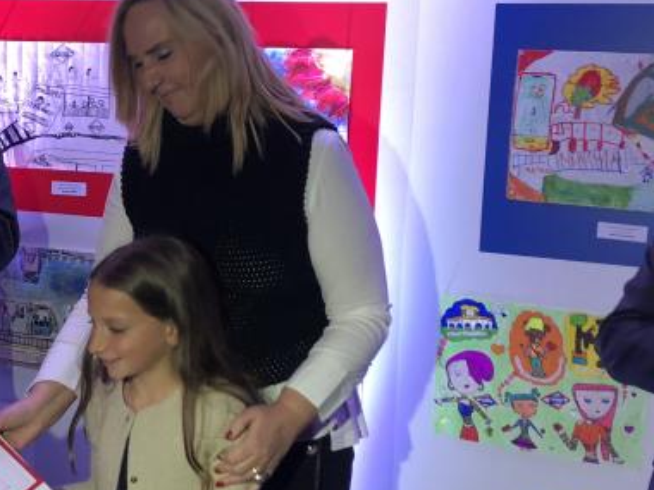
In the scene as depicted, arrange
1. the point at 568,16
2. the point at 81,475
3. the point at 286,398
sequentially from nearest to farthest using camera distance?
the point at 286,398
the point at 568,16
the point at 81,475

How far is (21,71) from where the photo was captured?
3.18 m

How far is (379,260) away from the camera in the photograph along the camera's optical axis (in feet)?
6.62

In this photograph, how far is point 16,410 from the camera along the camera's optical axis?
198 centimetres

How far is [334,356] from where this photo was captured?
191 centimetres

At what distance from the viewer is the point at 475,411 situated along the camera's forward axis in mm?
2897

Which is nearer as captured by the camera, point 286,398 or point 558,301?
point 286,398

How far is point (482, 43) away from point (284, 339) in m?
1.13

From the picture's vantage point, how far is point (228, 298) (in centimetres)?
202

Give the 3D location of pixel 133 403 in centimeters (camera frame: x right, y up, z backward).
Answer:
(-35, -29, -196)

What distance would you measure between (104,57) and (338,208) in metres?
1.38

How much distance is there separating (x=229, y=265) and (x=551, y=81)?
1.13m

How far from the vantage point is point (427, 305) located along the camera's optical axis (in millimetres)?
2896

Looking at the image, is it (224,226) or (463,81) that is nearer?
(224,226)

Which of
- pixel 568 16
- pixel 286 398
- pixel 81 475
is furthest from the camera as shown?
pixel 81 475

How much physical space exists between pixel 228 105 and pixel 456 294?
1100 millimetres

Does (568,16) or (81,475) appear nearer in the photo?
(568,16)

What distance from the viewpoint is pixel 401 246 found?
9.51 feet

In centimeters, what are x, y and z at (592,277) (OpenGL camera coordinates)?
(66, -8, -276)

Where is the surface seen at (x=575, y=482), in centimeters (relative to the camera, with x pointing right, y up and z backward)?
(63, -60, -283)

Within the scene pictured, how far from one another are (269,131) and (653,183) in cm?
114

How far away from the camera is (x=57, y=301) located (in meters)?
3.23

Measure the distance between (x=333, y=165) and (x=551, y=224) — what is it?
0.97 metres
